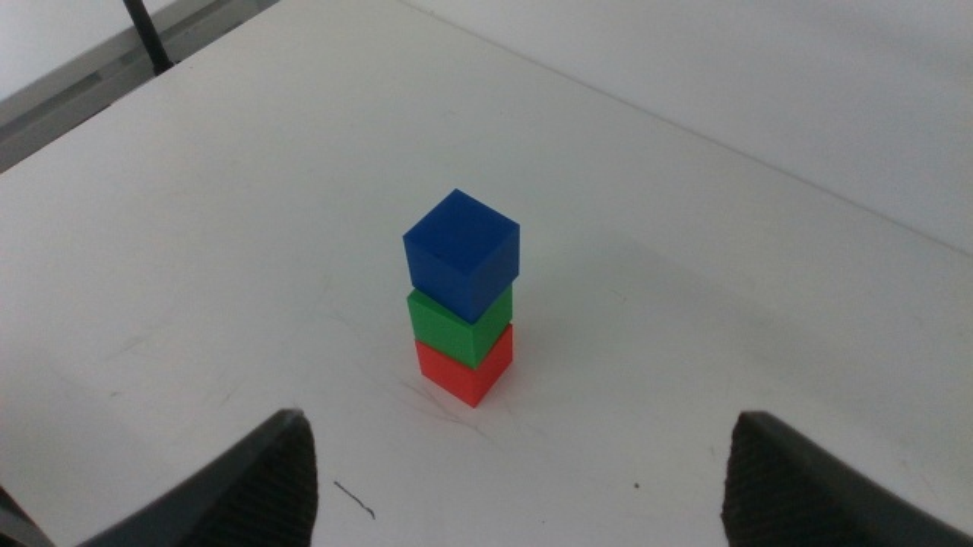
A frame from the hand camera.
To reach the tower @ column 459, row 306, the hand has to go left.
The along-axis distance from the fingertips to the tower @ column 459, row 306 works out to 0.28m.
